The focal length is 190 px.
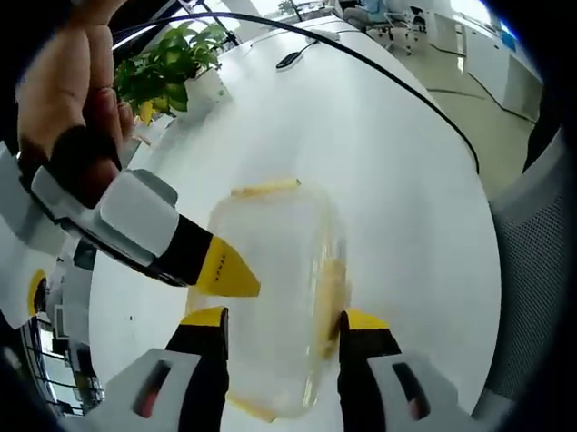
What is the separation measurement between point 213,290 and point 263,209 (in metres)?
0.168

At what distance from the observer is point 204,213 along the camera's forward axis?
0.927ft

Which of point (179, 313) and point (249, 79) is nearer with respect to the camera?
point (179, 313)

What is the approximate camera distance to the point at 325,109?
10.99 inches

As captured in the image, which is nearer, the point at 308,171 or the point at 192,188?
the point at 308,171

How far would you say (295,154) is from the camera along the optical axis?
0.258 metres

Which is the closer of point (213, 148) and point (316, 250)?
point (316, 250)

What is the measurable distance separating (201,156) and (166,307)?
0.300 metres

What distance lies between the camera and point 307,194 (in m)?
0.224

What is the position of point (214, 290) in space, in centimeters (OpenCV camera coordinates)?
(-3.3, 3.4, 7.8)

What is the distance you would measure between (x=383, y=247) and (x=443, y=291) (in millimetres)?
80

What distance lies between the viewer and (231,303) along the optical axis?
20.3 cm

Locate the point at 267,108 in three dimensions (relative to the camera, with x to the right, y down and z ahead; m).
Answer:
(-0.042, -0.218, 0.345)

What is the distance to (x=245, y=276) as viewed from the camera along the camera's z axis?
92mm

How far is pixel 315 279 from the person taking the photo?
180 mm

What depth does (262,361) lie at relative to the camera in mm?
161

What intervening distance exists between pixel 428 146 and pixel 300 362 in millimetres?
290
